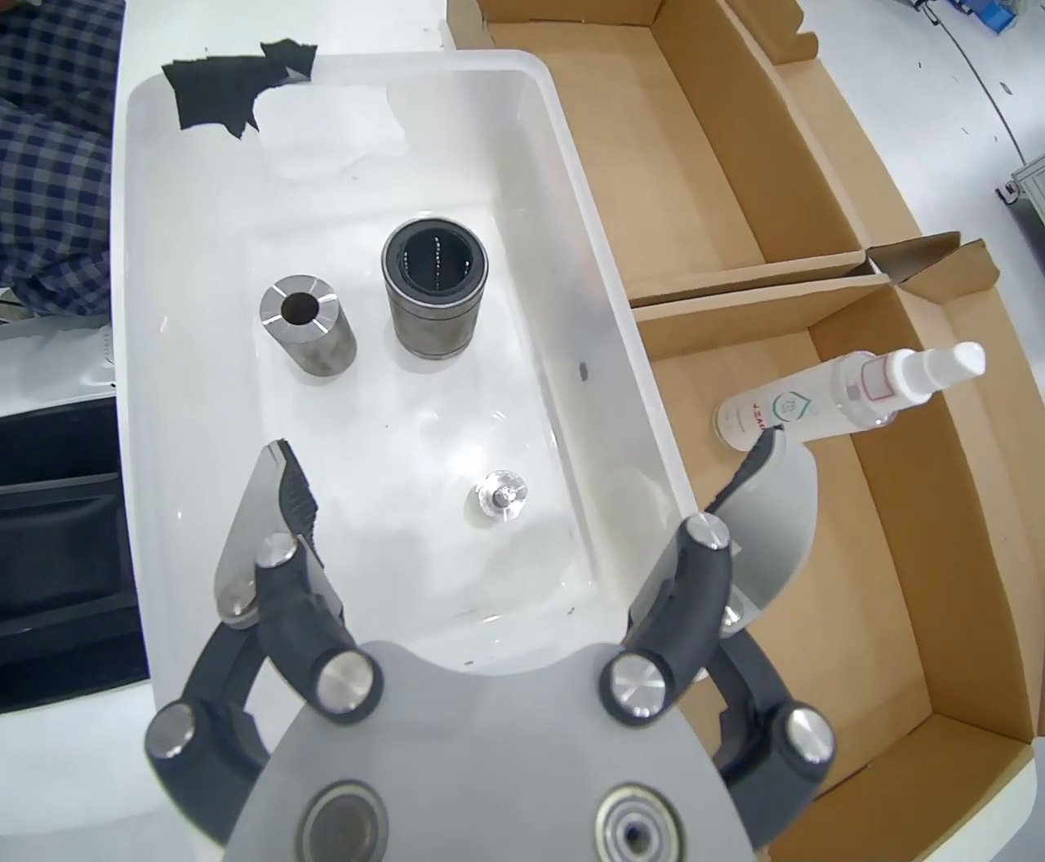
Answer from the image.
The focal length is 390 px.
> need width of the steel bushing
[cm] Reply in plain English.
The estimated width of the steel bushing is 3.6 centimetres.
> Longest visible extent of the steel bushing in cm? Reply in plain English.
The estimate for the length of the steel bushing is 5.4 centimetres.
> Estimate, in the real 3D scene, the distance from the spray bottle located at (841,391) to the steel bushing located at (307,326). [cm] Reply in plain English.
As the crow flies, the spray bottle to the steel bushing is 26.2 centimetres.
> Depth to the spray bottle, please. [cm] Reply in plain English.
The range from the camera to the spray bottle is 17.8 centimetres.
